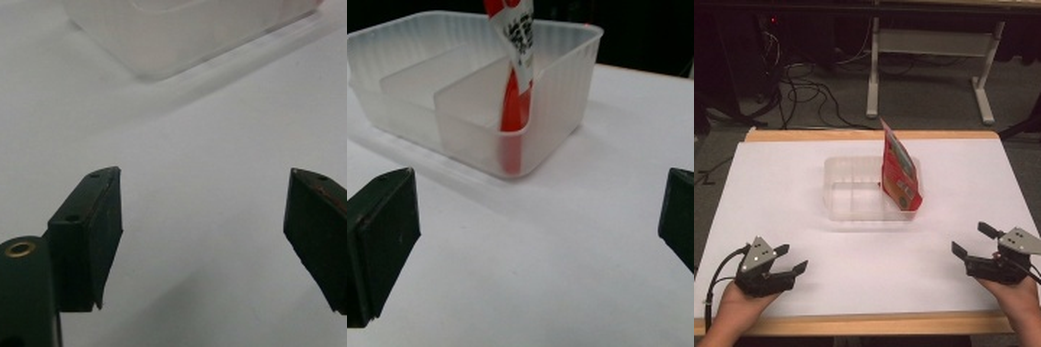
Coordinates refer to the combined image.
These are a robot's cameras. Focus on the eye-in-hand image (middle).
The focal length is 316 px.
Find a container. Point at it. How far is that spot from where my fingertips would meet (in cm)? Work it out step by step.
Where the fingertips would meet: pixel (535, 191), depth ≈ 11.2 cm
Container: pixel (552, 93), depth ≈ 24.1 cm
Ahead = object depth - fingertip depth = 24.1 - 11.2 = 12.9 cm
Right of the fingertips ≈ 2.3 cm
Down from the fingertips ≈ -6.8 cm
Straight-line distance = sqrt(ahead^2 + right^2 + down^2) = sqrt(12.9^2 + 2.3^2 + (-6.8)^2) = 14.8 cm
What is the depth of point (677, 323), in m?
0.172
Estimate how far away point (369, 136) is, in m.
0.342
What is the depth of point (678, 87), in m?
0.392
